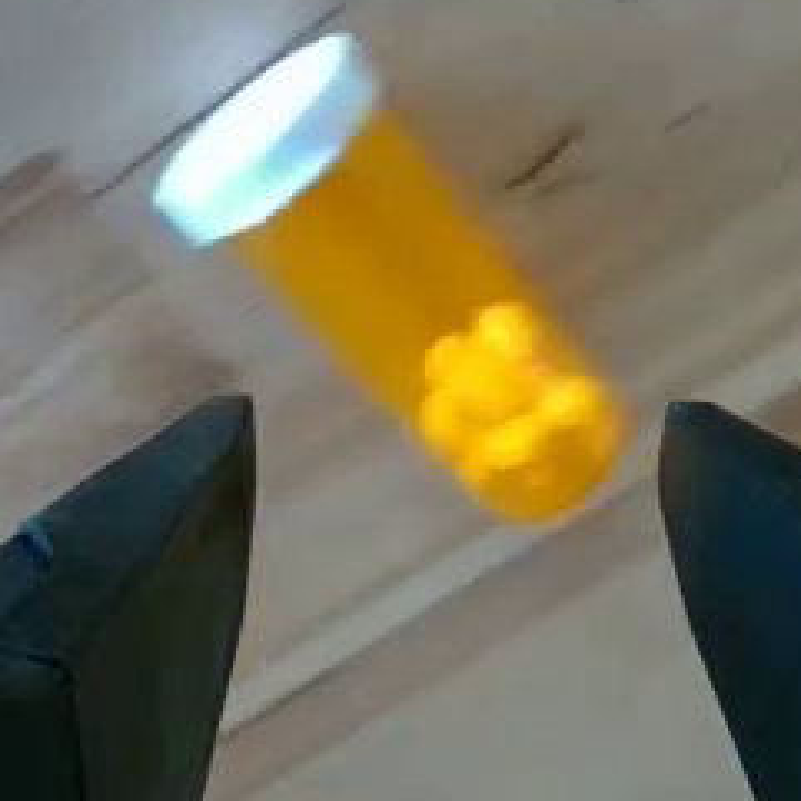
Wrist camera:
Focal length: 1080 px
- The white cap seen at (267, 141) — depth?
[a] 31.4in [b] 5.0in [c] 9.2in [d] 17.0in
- b
